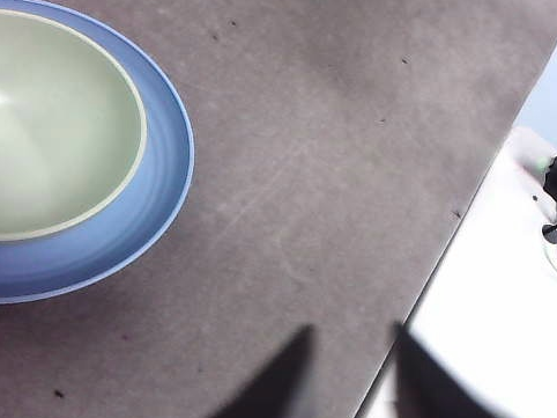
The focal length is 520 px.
Which way is the green bowl at pixel (52, 126), left or right of the gripper jaws? Return JSON.
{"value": "left"}

Along the direction of approach, how far does the green bowl at pixel (52, 126) lie ahead of the tips? Give it in mm. Return JSON.
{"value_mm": 225}

In the gripper's frame, where vertically is the green bowl at pixel (52, 126) compared with the gripper's line of pointing? Give it in mm. Return JSON. Positive means down.
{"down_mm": -5}

